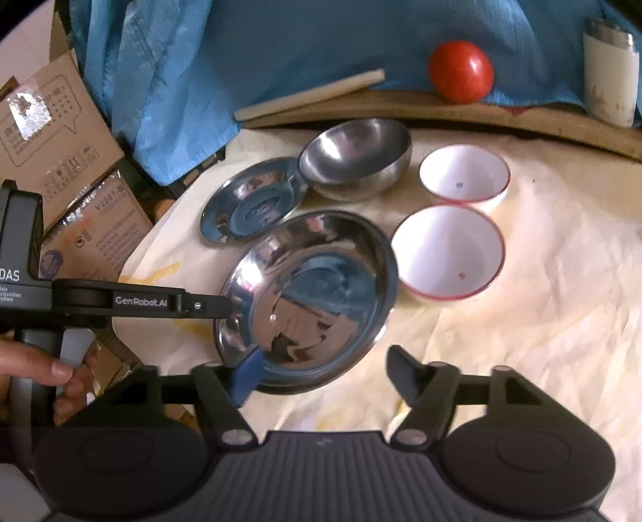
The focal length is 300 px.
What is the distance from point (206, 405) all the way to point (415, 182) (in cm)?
32.1

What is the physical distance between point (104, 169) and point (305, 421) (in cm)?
37.9

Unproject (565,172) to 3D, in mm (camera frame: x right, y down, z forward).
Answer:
(280, -123, 244)

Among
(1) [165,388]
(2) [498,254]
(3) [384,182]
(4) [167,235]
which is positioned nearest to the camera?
(1) [165,388]

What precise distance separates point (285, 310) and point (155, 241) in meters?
0.23

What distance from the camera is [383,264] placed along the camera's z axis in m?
0.23

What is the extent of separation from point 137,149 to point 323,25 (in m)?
0.31

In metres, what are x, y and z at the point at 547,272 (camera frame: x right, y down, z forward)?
(0.202, -0.005, 0.213)

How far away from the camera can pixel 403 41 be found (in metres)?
0.28

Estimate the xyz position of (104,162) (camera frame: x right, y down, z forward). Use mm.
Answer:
(-284, -151, 288)

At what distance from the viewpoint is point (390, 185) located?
0.973 feet

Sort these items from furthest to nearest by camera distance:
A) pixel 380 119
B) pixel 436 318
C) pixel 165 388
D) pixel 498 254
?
pixel 380 119 > pixel 436 318 > pixel 498 254 > pixel 165 388

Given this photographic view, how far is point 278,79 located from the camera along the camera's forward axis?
0.38m

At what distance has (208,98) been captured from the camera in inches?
14.86

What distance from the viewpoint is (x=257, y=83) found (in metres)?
0.38

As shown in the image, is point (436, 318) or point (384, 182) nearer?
point (436, 318)

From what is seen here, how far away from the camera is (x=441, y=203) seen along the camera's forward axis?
0.822 ft

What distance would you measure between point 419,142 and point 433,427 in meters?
0.37

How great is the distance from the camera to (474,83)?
0.24 metres

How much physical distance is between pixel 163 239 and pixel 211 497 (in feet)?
1.29

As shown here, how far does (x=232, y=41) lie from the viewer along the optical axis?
1.030ft

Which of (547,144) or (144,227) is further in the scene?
(144,227)

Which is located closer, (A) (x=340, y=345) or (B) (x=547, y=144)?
(A) (x=340, y=345)
